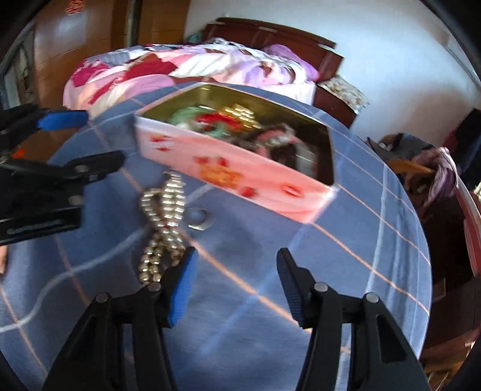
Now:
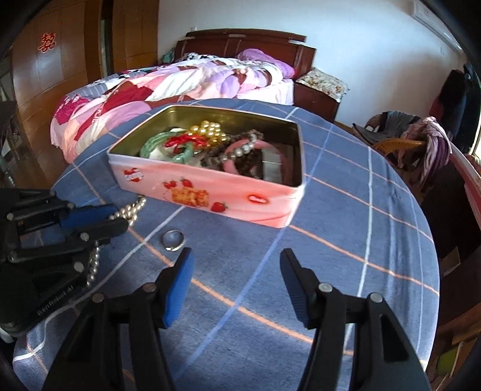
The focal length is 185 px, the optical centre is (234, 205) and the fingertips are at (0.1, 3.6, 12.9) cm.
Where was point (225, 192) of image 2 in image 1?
[260, 178]
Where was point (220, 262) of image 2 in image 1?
[244, 249]
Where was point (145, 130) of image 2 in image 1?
[174, 101]
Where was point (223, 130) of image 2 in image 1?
[255, 118]
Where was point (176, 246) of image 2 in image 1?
[198, 224]
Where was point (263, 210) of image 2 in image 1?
[293, 203]
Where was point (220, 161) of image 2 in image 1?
[253, 147]
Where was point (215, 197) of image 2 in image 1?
[248, 181]
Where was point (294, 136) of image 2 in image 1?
[318, 138]
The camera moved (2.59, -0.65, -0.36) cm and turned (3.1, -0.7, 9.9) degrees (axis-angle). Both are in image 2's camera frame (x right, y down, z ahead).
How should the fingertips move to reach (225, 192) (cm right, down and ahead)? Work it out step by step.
Match in image 1: (260, 178)
Lens distortion: small
Corrected for the turn = (260, 178) rotated by (-3.1, 0.7, -9.9) degrees = (258, 184)
Disparity in x = 258 - 225 = 33 px
Pixels from centre = 258 - 234 = 24 px
Depth = (focal length * move right - pixels from centre * move ahead) / disparity = (185 * 2.59 - 24 * (-0.36)) / 33 = (479.15 - (-8.64)) / 33 = 487.79 / 33 = 14.8 cm
Right of the camera = (x - centre x) * depth / focal length = (225 - 234) * 14.8 / 185 = -0.7 cm
Down from the camera = (y - centre y) * depth / focal length = (192 - 205) * 14.8 / 185 = -1.0 cm
Offset = (right, down, depth) - fingertips = (-0.7, -1.0, 14.8) - (0.1, 3.6, 12.9) = (-0.8, -4.6, 1.9) cm
Between the fingers? no
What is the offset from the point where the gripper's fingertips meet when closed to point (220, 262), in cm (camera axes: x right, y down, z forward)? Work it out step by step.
Match in image 1: (244, 249)
Lens distortion: small
Corrected for the turn = (244, 249) rotated by (-3.1, 0.7, -9.9) degrees = (255, 257)
Disparity in x = 255 - 220 = 35 px
Pixels from centre = 255 - 234 = 21 px
Depth = (focal length * move right - pixels from centre * move ahead) / disparity = (185 * 2.59 - 21 * (-0.36)) / 35 = (479.15 - (-7.56)) / 35 = 486.71 / 35 = 13.9 cm
Right of the camera ~ -1.1 cm
Down from the camera ~ 4.5 cm
Offset = (right, down, depth) - fingertips = (-1.1, 4.5, 13.9) - (0.1, 3.6, 12.9) = (-1.2, 0.9, 1.0) cm
Between the fingers? maybe
